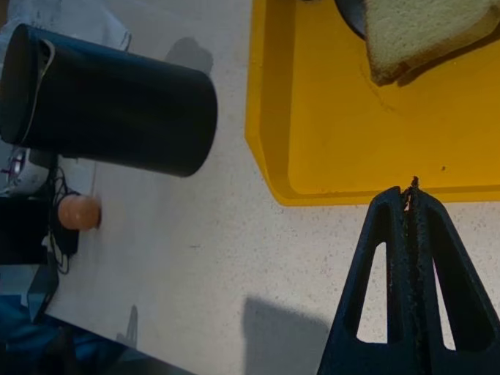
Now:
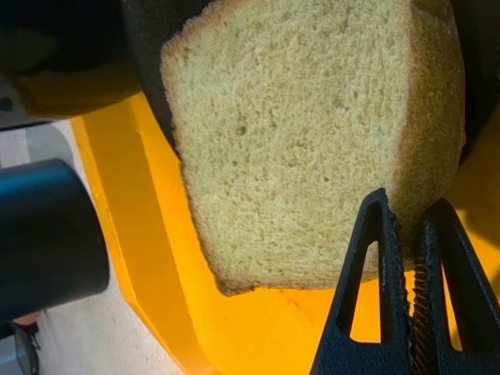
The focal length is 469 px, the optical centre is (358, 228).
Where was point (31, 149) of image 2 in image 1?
hidden
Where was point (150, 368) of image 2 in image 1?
[220, 227]
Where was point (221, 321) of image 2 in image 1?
[316, 153]
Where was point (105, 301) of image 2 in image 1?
[192, 182]
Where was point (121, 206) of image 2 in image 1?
[266, 74]
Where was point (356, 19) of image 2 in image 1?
out of view
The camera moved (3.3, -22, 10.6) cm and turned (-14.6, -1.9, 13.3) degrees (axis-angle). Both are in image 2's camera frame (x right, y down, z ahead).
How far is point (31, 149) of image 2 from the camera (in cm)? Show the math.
In image 1: hidden, so can't triangulate
Depth ≈ 49.2 cm
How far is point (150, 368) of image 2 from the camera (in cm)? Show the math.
In image 1: (220, 227)
Lens distortion: small
Corrected for the turn = (220, 227) rotated by (14.6, 1.9, -13.3) degrees = (223, 138)
Shift in y = 138 − 368 = -230 px
Pixels from centre = 138 − 228 = -90 px
Depth = (focal length × move down − pixels from centre × move ahead) / shift = (469 × (-22) − (-90) × 10.6) / (-230) = (-10318 − (-954)) / (-230) = -9364 / (-230) = 40.7 cm
